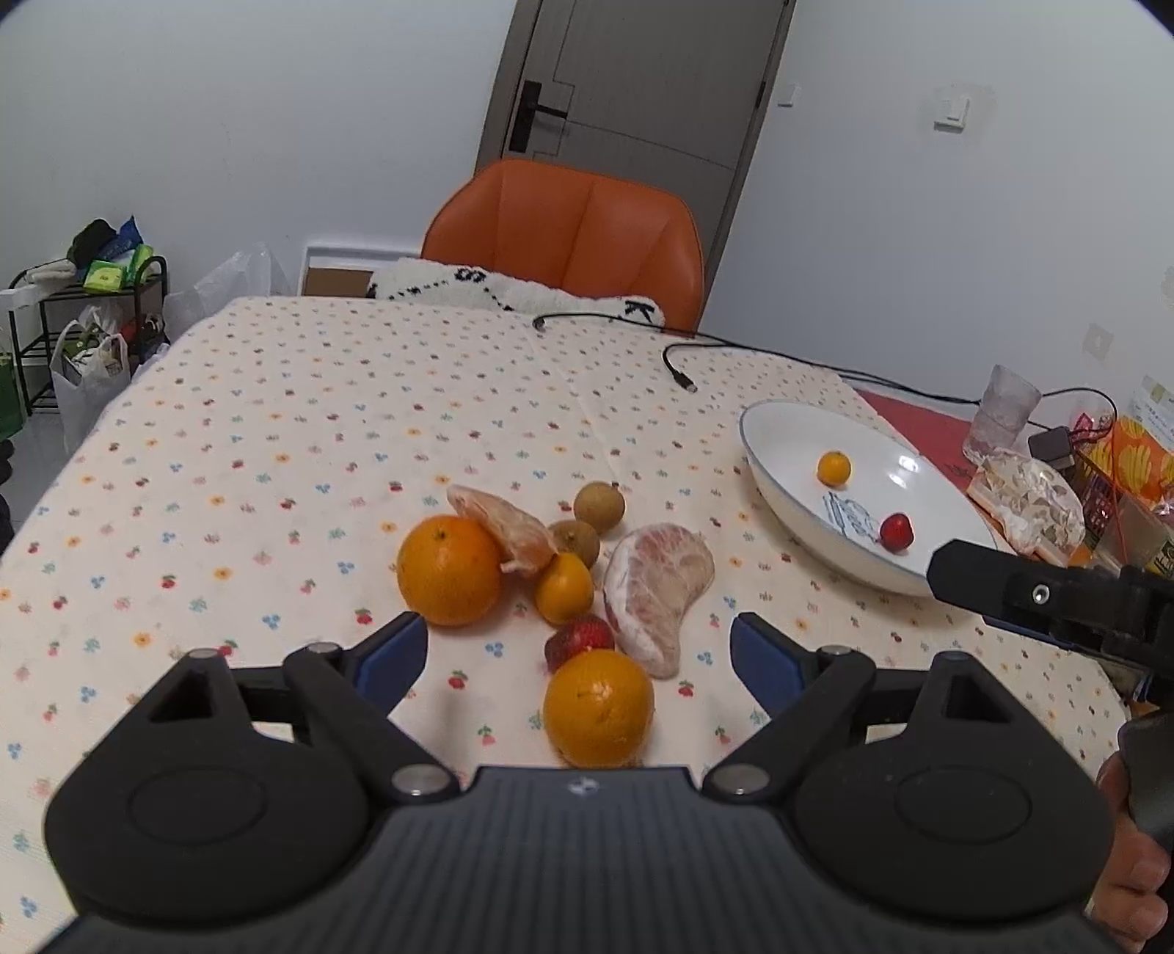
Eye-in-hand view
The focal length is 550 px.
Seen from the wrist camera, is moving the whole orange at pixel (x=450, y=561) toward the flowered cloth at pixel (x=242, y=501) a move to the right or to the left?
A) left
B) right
A

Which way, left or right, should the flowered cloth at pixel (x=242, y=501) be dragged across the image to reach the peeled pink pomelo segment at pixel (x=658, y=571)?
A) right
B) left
A

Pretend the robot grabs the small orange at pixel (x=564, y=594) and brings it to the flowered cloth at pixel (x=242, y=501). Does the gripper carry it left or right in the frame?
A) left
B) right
A

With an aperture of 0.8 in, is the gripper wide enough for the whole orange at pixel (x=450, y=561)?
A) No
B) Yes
A

